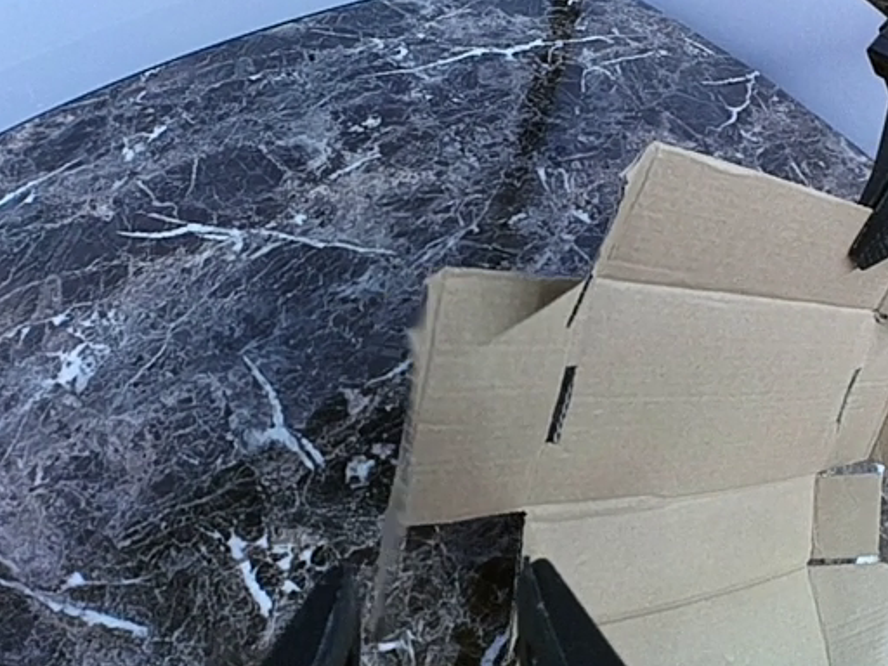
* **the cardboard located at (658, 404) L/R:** Right.
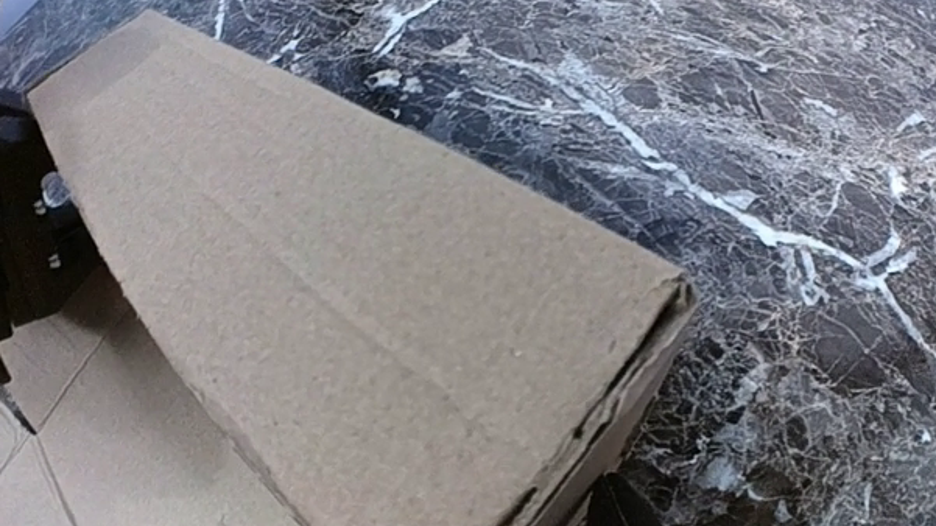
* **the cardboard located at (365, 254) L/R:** Left.
